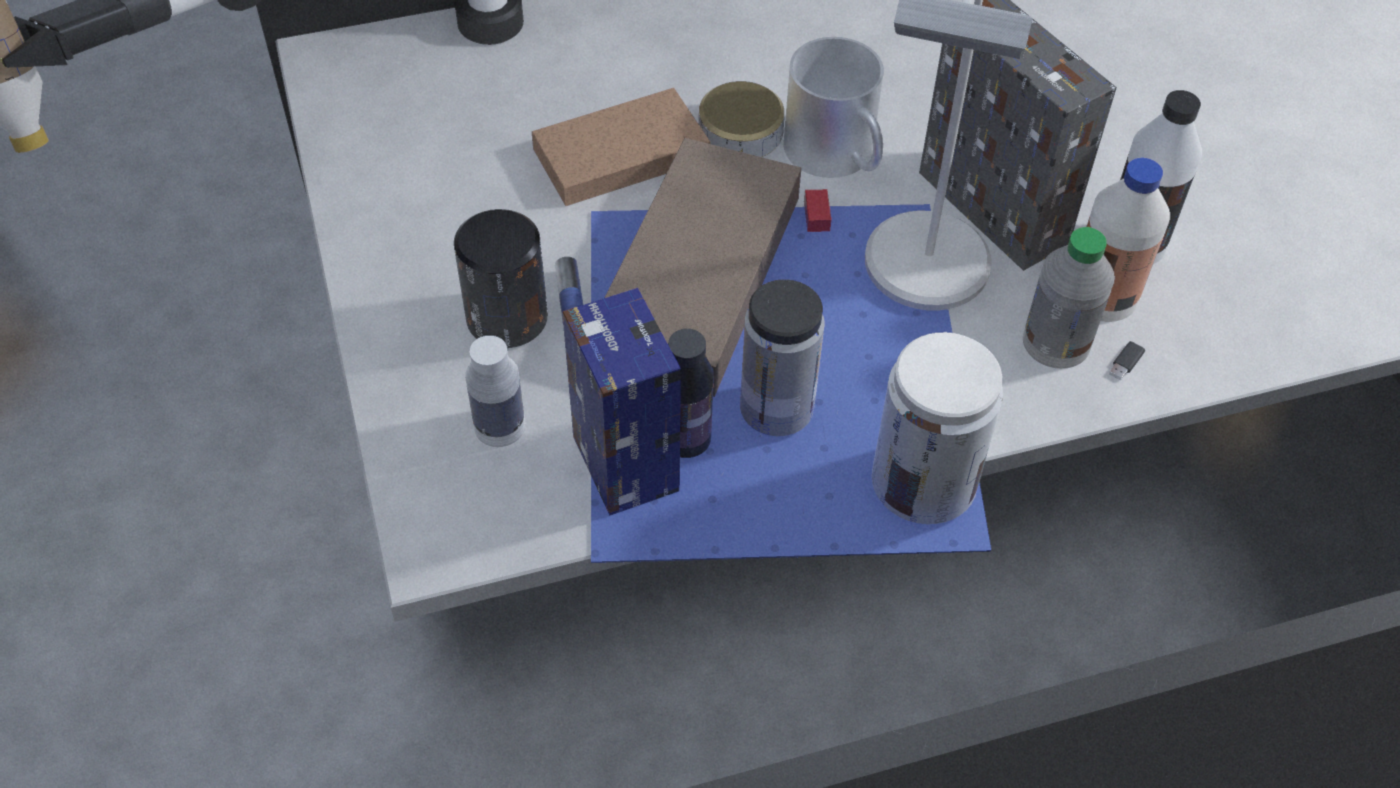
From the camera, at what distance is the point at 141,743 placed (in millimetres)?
2000

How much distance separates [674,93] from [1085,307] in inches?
18.99

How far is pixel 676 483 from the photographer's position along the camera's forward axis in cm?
130.2

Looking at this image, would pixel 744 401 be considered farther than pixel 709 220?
No

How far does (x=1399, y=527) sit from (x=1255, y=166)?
89.9cm

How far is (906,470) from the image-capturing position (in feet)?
4.077

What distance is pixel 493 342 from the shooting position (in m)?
1.274

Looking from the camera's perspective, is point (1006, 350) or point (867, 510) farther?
point (1006, 350)

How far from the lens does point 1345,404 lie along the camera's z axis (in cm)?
235.1

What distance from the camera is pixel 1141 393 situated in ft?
4.547

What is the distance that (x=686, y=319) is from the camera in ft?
4.489

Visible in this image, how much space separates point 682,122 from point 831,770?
85.8cm

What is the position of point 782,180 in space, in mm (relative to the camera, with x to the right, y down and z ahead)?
(77, -200, 1471)

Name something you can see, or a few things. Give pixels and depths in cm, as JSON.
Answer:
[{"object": "bottle", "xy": [693, 391], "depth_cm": 126.1}, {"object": "can", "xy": [743, 117], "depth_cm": 153.8}]

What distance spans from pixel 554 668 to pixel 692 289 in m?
0.841

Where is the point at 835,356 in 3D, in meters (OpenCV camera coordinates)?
(0.121, -0.034, 1.403)

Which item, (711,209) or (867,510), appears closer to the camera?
(867,510)

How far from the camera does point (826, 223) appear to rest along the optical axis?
1482 millimetres
